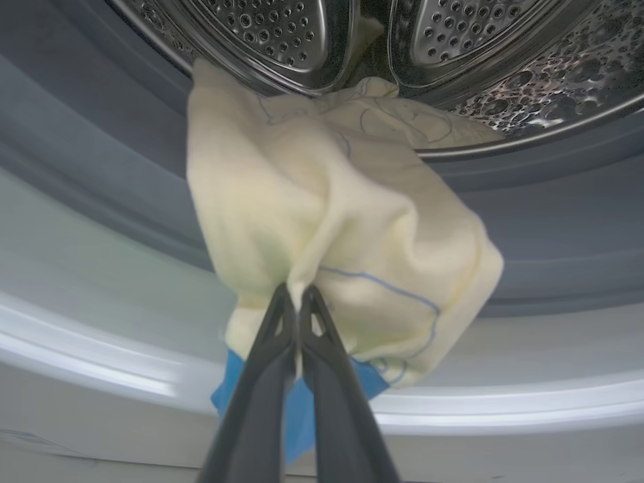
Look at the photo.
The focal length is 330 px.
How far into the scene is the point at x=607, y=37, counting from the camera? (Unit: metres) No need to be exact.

0.28 meters.

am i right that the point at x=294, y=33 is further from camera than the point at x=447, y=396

Yes

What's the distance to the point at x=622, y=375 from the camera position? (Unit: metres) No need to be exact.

Looks like 0.13 meters.

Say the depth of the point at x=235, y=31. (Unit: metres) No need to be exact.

It's roughly 0.37 meters from the lens.

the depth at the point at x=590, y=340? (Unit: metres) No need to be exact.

0.13 meters or so.

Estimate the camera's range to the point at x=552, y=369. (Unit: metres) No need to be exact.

That's 0.14 meters.

